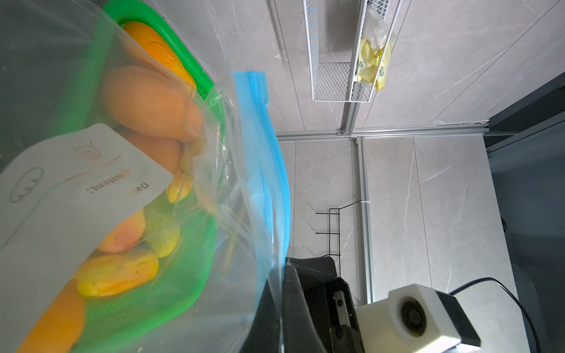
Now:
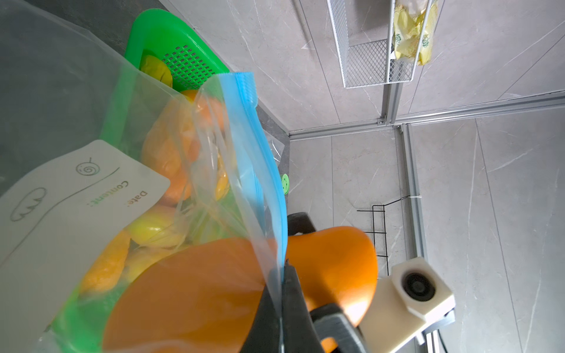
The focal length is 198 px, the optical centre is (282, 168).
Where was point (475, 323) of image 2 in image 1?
hidden
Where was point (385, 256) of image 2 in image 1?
[338, 255]
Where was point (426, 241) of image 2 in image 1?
[372, 240]
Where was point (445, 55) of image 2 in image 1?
[394, 82]
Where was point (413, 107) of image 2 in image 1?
[366, 123]
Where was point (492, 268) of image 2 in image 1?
[420, 262]
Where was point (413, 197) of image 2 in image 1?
[363, 202]
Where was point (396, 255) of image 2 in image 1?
[347, 253]
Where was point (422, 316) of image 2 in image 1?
moved
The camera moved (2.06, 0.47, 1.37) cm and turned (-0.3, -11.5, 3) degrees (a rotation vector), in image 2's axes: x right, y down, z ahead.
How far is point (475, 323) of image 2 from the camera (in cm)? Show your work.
Match in image 1: hidden, so can't triangulate
Depth by eye: about 59.8 cm
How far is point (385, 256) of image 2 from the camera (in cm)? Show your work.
Match in image 1: (338, 255)
Lens distortion: small, but non-square pixels can throw off triangulation
Depth by eye: about 73.1 cm
